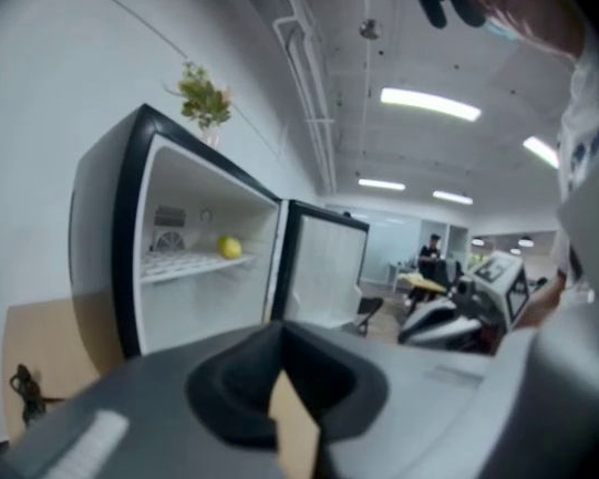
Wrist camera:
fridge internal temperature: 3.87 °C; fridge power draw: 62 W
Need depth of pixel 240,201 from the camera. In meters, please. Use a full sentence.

Looking through the camera, pixel 240,201 is about 0.40 m away.

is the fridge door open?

yes, the fridge door is open.

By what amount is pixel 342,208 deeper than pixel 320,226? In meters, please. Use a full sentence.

Taking pixel 320,226 as the reference, pixel 342,208 is farther away by 4.47 m.

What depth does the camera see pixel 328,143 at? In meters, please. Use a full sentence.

Pixel 328,143 is at a depth of 2.43 m.

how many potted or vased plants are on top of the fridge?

just one

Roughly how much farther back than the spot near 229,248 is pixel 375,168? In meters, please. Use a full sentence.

Subtracting the depth of the spot near 229,248 from that of pixel 375,168 gives 4.18 m.

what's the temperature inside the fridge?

the temperature inside the fridge is 3.87 °C.

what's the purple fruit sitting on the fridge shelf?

the fruit on the fridge shelf is actually yellow, and it looks like a lemon.

